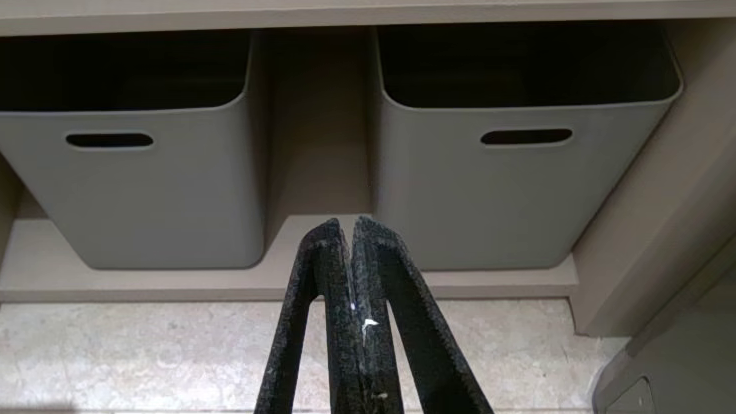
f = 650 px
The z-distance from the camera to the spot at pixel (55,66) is 0.705 meters.
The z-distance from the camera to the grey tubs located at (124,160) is 0.593 meters.
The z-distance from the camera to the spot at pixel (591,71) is 0.722 meters.
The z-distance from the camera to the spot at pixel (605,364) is 0.797 meters.
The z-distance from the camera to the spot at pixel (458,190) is 0.651 meters.
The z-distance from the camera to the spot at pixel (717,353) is 0.529 meters.
